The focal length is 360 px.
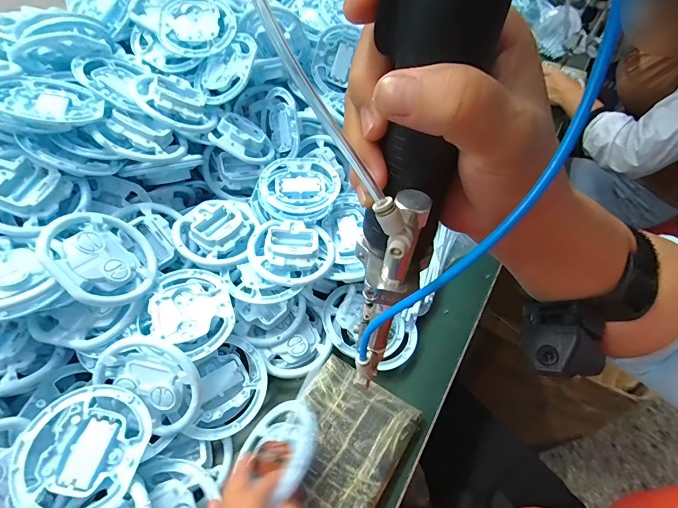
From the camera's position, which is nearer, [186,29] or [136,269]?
[136,269]

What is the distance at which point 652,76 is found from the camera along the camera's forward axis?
0.751 m

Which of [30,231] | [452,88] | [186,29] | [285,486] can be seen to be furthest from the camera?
[186,29]

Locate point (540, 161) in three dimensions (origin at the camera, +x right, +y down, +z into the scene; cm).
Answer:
(7.3, -3.4, 13.1)

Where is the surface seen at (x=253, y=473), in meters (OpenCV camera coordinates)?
(-0.078, 0.199, 0.327)

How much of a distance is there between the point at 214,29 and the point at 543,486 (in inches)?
29.77

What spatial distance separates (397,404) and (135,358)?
27.6 cm

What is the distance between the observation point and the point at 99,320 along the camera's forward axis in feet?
1.195

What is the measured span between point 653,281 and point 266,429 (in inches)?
13.59

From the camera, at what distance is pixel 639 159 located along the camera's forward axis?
69.5 centimetres

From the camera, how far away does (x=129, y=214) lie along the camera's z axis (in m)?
0.440

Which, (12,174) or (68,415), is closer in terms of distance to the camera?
(68,415)

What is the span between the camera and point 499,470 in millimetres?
473

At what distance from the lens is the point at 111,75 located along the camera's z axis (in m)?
0.443

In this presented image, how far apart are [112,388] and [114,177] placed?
0.246 meters

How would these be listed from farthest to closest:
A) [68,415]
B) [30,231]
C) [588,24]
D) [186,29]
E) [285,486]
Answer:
[588,24]
[186,29]
[30,231]
[68,415]
[285,486]

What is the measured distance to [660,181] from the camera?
0.870 meters

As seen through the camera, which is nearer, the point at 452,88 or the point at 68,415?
the point at 452,88

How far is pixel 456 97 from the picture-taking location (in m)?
0.111

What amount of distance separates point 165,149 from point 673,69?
93.7 centimetres

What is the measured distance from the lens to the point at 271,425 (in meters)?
0.369

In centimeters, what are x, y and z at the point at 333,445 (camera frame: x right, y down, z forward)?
(-0.6, 19.8, 37.2)

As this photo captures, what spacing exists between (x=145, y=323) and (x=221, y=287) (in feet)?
0.276
